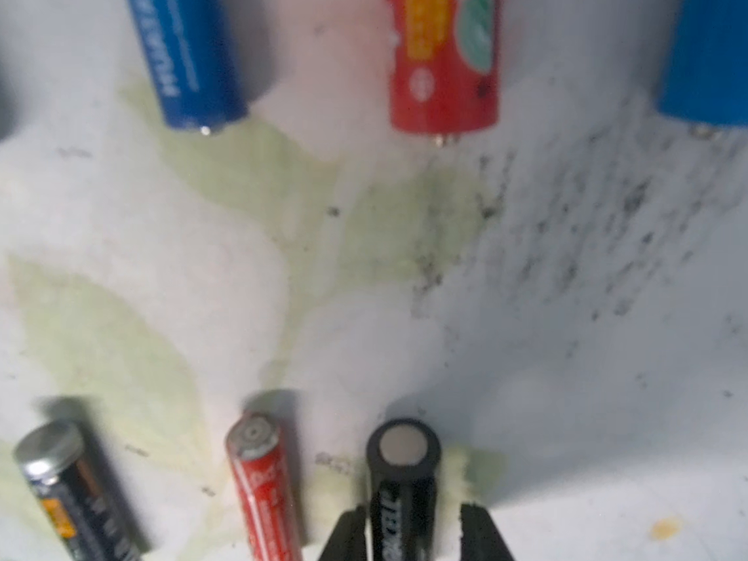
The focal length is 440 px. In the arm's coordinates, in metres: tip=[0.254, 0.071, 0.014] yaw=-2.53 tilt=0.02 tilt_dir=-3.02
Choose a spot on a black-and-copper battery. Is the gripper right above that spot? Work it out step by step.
Black-and-copper battery: pixel (400, 467)
Where the gripper would land: (403, 524)
Error right in the picture ≈ -0.001 m
Error up in the picture ≈ 0.024 m
Picture right, in the arm's axes = (cos(yaw), sin(yaw)) = (cos(-2.53), sin(-2.53)) = (-0.819, -0.574)
Picture up, in the arm's axes = (-sin(yaw), cos(yaw)) = (0.574, -0.819)
Move = error right * picture right + error up * picture up = -0.001 * (-0.819, -0.574) + 0.024 * (0.574, -0.819) = (0.015, -0.019) m
Goal = tip + move = (0.254, 0.071) + (0.015, -0.019) = (0.269, 0.052) m
Distance to move = sqrt(0.015^2 + (-0.019)^2) = 0.024 m
Lined up (within 0.02 m)? 0.024 >= 0.02, so no
